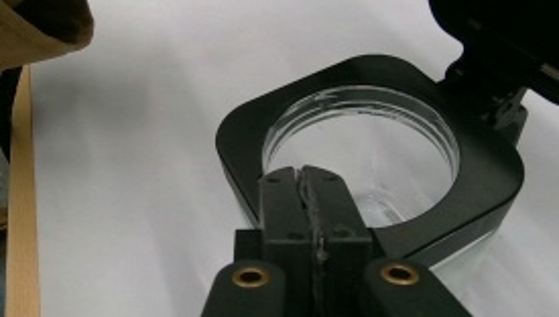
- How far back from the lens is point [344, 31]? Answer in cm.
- 31.2 centimeters
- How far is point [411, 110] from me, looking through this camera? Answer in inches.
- 5.7 inches
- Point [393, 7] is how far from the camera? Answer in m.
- 0.326 meters
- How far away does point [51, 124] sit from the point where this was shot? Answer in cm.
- 27.7 centimeters
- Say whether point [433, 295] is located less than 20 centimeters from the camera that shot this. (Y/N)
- Y
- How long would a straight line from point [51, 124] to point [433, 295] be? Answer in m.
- 0.274 meters
